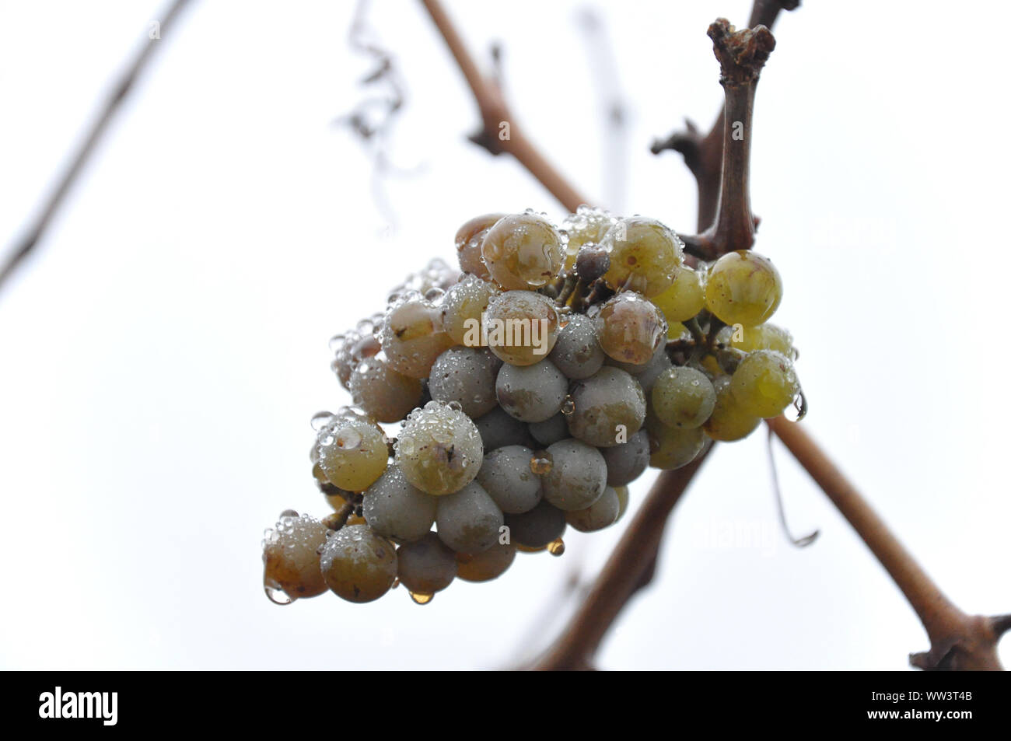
From the camera's point of view, is the blurred branch @ (620, 573) or the bunch of grapes @ (526, 400) farther away?
A: the bunch of grapes
B: the blurred branch
B
Guess the length of the bunch of grapes @ (526, 400).
A: 2 inches
B: 3 inches
B
Give an estimate of the distance between the bunch of grapes @ (526, 400) and the thin twig @ (900, 566).
A: 10 inches
B: 6 inches
C: 2 inches
D: 3 inches
D
